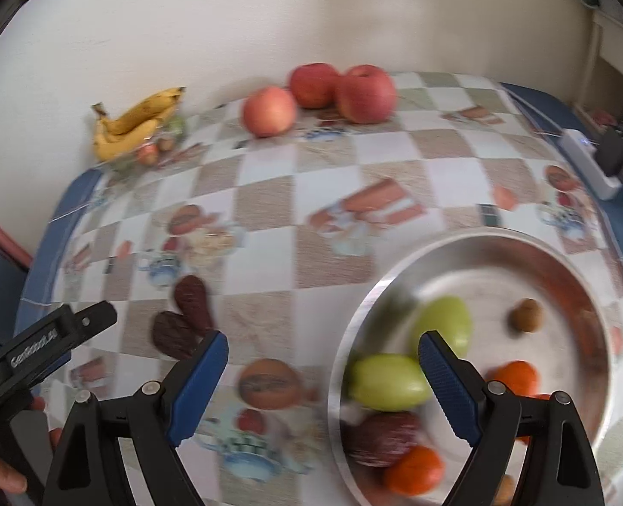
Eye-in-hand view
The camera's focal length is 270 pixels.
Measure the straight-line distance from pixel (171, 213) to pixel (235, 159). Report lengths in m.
0.100m
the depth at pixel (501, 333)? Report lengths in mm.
150mm
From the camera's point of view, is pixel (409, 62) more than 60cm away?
no
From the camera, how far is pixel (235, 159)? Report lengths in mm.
297mm
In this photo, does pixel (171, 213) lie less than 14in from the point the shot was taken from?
yes
